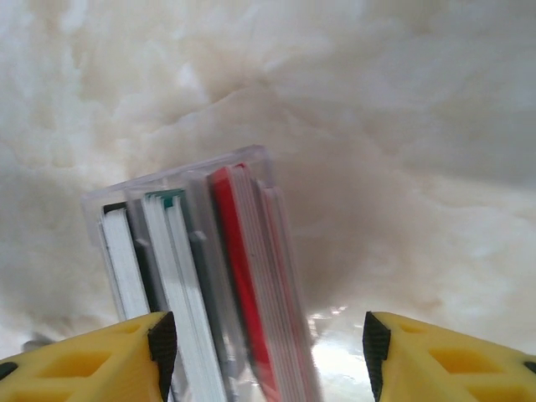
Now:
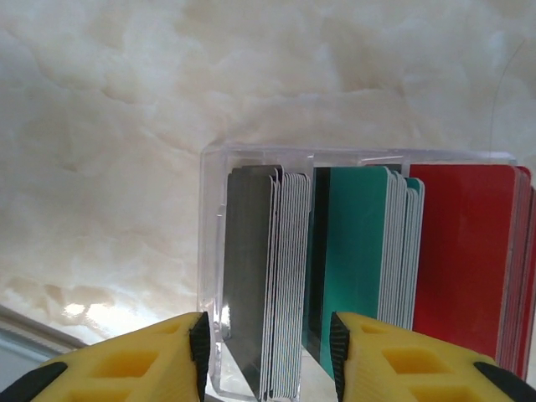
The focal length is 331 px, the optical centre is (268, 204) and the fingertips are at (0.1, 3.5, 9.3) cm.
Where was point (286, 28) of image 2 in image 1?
[152, 62]
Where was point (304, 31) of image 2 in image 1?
[166, 59]
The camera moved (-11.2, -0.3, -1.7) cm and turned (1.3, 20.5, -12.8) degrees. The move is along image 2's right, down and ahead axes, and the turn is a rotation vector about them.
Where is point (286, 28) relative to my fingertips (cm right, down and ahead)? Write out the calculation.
Match in image 1: (152, 62)
Lens distortion: small
Without the rotation = (152, 62) rotated by (-1.3, -20.5, 12.8) degrees = (41, 2)
Disparity in x = 41 - 286 = -245 px
Pixels from centre = 41 - 268 = -227 px
Depth = (focal length * move right - pixels from centre * move ahead) / disparity = (331 * (-11.2) - (-227) * (-1.7)) / (-245) = (-3707.2 - 385.9) / (-245) = -4093.1 / (-245) = 16.7 cm
Right of the camera = (x - centre x) * depth / focal length = (286 - 268) * 16.7 / 331 = 0.9 cm
Down from the camera = (y - centre y) * depth / focal length = (28 - 204) * 16.7 / 331 = -8.9 cm
From the fingertips = (right, down, depth) - fingertips = (0.9, -8.9, 16.7) - (0.1, 3.5, 9.3) = (0.8, -12.4, 7.4) cm
Between the fingers? no
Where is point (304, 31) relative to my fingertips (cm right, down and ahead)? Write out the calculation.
Match in image 1: (166, 59)
Lens distortion: small
Without the rotation = (166, 59) rotated by (-1.3, -20.5, 12.8) degrees = (60, 6)
Disparity in x = 60 - 304 = -244 px
Pixels from centre = 60 - 268 = -208 px
Depth = (focal length * move right - pixels from centre * move ahead) / disparity = (331 * (-11.2) - (-208) * (-1.7)) / (-244) = (-3707.2 - 353.6) / (-244) = -4060.8 / (-244) = 16.6 cm
Right of the camera = (x - centre x) * depth / focal length = (304 - 268) * 16.6 / 331 = 1.8 cm
Down from the camera = (y - centre y) * depth / focal length = (31 - 204) * 16.6 / 331 = -8.7 cm
From the fingertips = (right, down, depth) - fingertips = (1.8, -8.7, 16.6) - (0.1, 3.5, 9.3) = (1.7, -12.2, 7.3) cm
Between the fingers? no
